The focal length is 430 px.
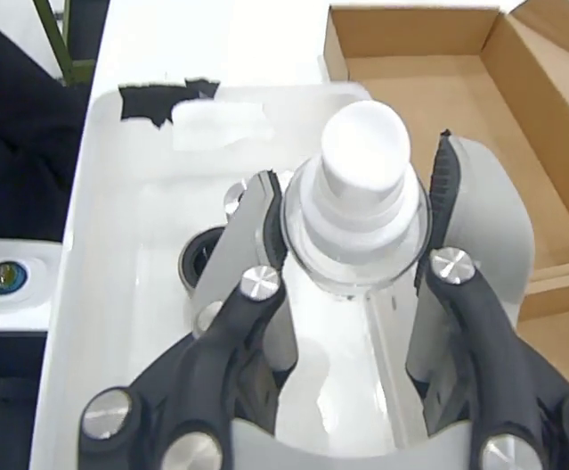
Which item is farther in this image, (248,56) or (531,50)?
(248,56)

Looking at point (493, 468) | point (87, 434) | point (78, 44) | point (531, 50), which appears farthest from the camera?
point (78, 44)

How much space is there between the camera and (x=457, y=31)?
44.8 cm

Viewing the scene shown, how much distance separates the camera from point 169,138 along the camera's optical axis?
0.35 metres

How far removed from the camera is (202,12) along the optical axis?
505mm

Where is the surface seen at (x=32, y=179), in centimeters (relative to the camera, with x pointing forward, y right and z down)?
(67.8, -36.2, -8.1)

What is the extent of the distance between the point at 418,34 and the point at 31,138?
56.7 centimetres

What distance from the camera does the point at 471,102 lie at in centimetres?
44.0

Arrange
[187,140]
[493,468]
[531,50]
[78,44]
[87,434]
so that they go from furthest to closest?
1. [78,44]
2. [531,50]
3. [187,140]
4. [87,434]
5. [493,468]

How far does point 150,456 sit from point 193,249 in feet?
0.70

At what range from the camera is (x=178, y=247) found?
0.36 metres

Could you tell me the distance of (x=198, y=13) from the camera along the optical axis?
1.652 ft

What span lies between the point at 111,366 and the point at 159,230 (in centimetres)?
10.3

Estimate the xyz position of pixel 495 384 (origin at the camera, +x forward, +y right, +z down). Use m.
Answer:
(0.066, 0.033, 0.024)

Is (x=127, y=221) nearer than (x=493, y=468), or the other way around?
(x=493, y=468)

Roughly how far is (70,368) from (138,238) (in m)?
0.15

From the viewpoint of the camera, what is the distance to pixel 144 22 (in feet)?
1.61

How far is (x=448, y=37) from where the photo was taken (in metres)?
0.45

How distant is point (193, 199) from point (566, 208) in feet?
1.15

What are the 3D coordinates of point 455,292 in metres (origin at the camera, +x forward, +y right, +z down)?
(0.082, 0.033, 0.012)

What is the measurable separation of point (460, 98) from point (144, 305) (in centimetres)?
37.0

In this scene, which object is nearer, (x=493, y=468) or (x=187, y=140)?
(x=493, y=468)

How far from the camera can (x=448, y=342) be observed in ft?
0.27
